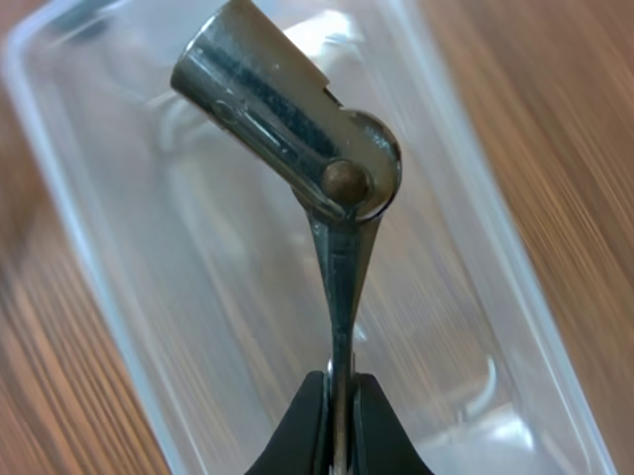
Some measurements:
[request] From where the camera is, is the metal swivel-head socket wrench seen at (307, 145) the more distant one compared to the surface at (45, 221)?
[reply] no
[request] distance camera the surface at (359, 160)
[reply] 6.4cm
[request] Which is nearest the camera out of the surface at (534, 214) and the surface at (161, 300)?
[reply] the surface at (534, 214)
